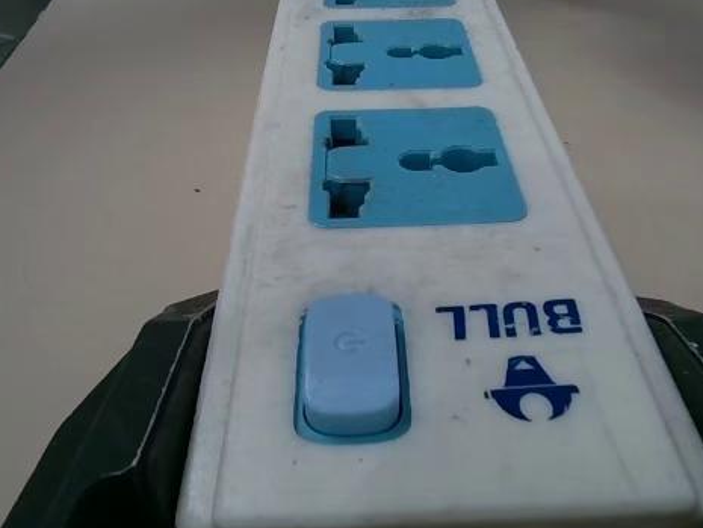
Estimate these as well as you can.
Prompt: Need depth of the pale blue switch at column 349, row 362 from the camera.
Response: 6.5 cm

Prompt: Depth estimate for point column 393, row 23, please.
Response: 13.5 cm

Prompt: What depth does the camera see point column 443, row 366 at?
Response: 6.8 cm

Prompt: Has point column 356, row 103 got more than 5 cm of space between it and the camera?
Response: Yep

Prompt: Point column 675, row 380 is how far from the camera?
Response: 7.0 cm

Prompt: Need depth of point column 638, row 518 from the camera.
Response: 5.8 cm

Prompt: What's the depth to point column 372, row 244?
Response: 8.2 cm

